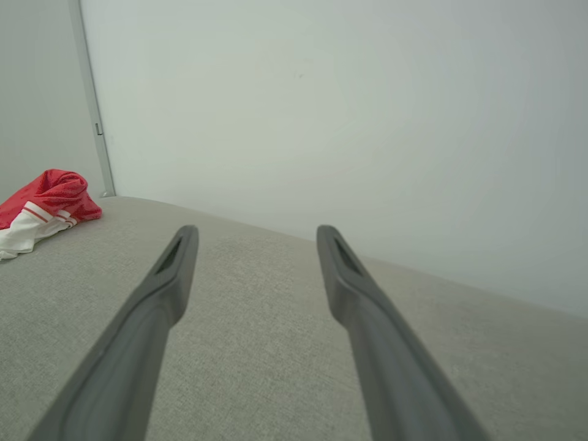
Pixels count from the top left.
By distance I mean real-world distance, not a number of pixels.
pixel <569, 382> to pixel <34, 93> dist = 42.8 inches.
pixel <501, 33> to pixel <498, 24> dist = 0.6 inches.
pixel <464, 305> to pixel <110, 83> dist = 38.0 inches.
